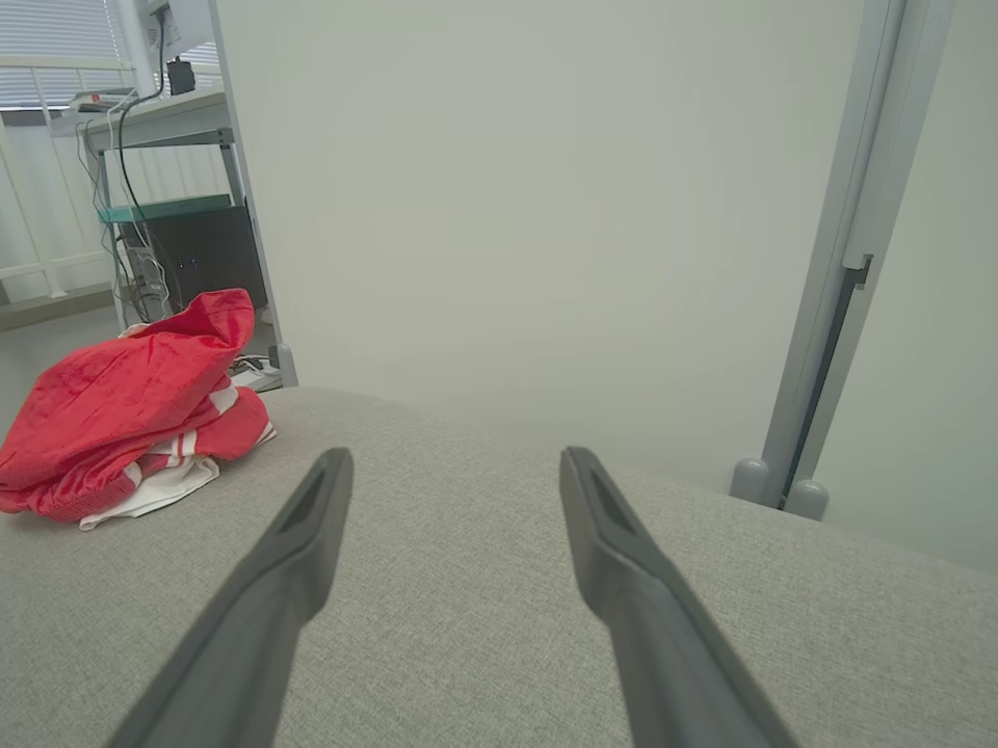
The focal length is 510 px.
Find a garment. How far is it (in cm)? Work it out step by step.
Pixel: (135, 406)
Edges: (95, 346), (149, 477)
Span in pixels = √((149 − 95)² + (477 − 346)²) = 142 px
Physical span ≈ 11.3 cm
Depth = focal length × physical span / span in pixels = 510 × 11.3 / 142 = 40.6 cm
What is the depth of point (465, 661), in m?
0.257
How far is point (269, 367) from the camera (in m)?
1.697
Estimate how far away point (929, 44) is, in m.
0.409
